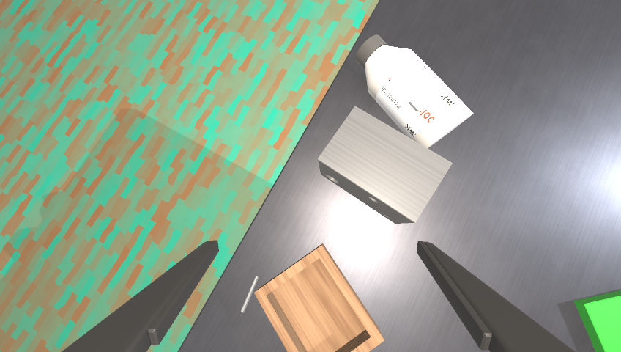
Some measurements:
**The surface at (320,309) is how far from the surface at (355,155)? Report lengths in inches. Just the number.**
5.5

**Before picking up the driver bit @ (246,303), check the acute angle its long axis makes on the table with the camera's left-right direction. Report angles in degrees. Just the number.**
68

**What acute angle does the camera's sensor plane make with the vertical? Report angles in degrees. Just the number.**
78

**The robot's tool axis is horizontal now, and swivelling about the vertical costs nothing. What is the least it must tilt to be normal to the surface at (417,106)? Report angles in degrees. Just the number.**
56

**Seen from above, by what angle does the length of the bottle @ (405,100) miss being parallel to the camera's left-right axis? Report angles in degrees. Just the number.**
54

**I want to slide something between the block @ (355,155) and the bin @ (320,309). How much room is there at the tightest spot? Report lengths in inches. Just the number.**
2.2

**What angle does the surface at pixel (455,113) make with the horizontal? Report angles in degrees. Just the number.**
6

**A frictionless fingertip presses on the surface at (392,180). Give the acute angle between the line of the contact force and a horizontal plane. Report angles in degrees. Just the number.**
90

